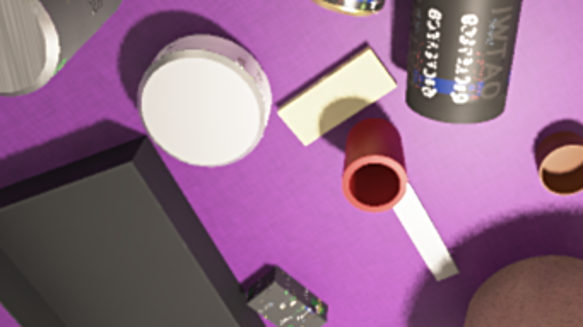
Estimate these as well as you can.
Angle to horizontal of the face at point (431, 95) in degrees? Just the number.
36
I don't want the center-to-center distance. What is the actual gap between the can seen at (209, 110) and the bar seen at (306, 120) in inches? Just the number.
0.2
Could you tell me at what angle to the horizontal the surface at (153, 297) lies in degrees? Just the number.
0
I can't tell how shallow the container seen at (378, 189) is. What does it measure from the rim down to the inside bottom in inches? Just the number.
2.1
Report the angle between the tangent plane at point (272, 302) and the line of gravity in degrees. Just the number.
90
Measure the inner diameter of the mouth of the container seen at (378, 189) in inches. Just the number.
1.4
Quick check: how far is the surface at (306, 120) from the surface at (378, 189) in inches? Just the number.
2.7
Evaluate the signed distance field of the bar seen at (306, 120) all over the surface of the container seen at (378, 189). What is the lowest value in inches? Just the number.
0.4
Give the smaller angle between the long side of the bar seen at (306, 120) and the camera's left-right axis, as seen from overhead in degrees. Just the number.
39
